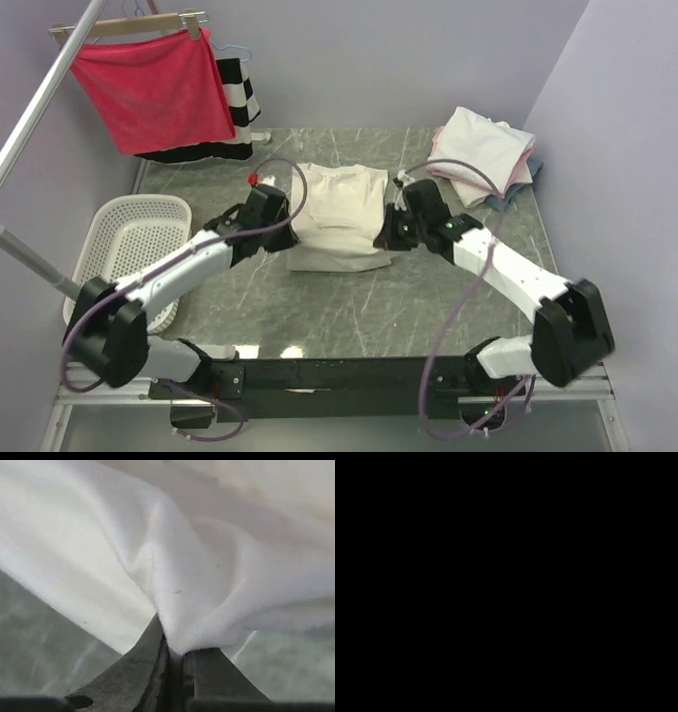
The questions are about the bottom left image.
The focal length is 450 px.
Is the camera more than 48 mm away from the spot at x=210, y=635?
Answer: yes
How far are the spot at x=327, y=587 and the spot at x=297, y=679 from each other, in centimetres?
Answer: around 10.6 cm
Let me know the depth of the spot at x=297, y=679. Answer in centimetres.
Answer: around 25.5 cm
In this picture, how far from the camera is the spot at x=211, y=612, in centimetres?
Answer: around 12.5 cm
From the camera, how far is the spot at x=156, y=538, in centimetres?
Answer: around 13.8 cm
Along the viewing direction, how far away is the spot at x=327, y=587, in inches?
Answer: around 6.5 in
